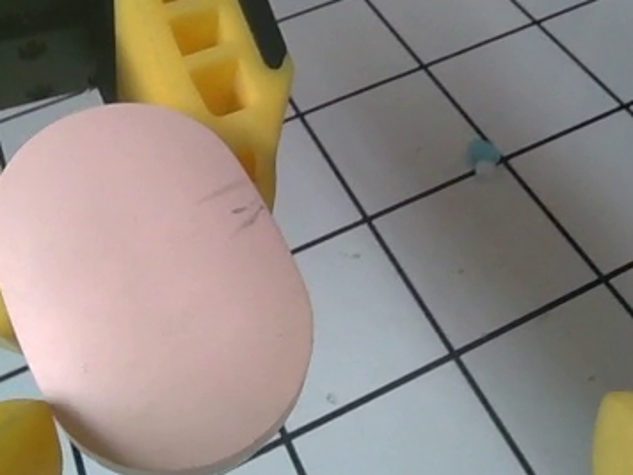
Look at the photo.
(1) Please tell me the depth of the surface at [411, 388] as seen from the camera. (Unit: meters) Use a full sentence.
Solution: The depth of the surface at [411, 388] is 0.378m.
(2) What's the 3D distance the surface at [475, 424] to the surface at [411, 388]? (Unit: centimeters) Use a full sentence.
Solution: The distance from the surface at [475, 424] to the surface at [411, 388] is 3.6cm.
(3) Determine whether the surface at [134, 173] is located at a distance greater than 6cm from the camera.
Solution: yes
